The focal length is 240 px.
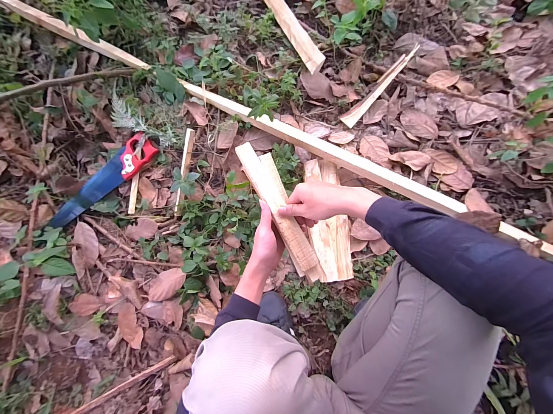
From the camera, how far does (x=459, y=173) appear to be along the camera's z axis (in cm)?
68.3

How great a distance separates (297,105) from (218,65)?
26.9 cm

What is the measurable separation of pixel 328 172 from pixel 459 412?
555 millimetres

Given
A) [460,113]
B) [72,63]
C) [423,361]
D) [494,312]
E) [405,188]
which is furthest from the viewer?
[72,63]

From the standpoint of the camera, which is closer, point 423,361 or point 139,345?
point 423,361

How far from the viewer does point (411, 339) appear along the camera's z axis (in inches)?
13.49

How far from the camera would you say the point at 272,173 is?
46.7cm

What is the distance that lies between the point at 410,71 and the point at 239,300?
0.85 m

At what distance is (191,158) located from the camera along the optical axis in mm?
722

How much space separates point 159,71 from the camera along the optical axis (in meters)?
0.71

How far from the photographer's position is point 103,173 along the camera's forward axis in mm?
771

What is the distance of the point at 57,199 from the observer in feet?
2.48

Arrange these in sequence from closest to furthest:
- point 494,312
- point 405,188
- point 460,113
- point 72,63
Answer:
point 494,312
point 405,188
point 460,113
point 72,63

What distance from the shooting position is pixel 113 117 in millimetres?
717

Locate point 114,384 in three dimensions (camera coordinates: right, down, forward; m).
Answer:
(-0.454, 0.498, 0.674)

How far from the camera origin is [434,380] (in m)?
0.34

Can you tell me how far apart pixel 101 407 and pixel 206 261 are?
0.48m

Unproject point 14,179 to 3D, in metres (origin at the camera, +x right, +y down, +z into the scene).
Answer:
(-0.842, -0.089, 0.771)

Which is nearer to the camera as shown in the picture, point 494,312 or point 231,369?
point 231,369

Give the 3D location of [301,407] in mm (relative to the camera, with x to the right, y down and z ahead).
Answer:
(23, 189, 227)

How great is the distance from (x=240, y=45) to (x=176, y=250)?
67.3cm

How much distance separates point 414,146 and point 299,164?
34.8 centimetres
